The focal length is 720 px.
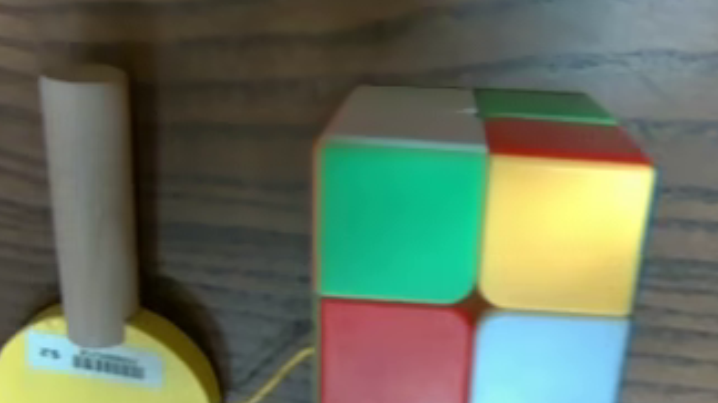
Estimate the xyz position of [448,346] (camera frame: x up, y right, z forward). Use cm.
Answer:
(-2.3, 1.4, 11.0)

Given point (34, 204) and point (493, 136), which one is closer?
point (493, 136)

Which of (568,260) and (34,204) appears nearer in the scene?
(568,260)

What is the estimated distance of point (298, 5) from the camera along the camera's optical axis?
0.484 ft

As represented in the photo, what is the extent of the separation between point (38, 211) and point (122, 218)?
2.6cm

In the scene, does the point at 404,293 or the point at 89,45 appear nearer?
the point at 404,293

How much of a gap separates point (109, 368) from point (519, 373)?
9.8cm

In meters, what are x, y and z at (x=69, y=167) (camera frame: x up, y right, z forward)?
(0.006, -0.054, 0.147)

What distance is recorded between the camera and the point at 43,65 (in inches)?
6.24

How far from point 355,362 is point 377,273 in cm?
1.6

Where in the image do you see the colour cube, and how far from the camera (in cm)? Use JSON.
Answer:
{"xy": [481, 264], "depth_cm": 10.6}

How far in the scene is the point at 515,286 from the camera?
0.347ft

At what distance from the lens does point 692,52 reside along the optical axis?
0.456ft

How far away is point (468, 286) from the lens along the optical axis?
0.107 m

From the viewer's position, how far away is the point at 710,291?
15.4 centimetres

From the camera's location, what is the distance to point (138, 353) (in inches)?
6.48

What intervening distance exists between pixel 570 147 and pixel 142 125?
0.094 meters

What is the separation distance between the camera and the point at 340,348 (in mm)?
112
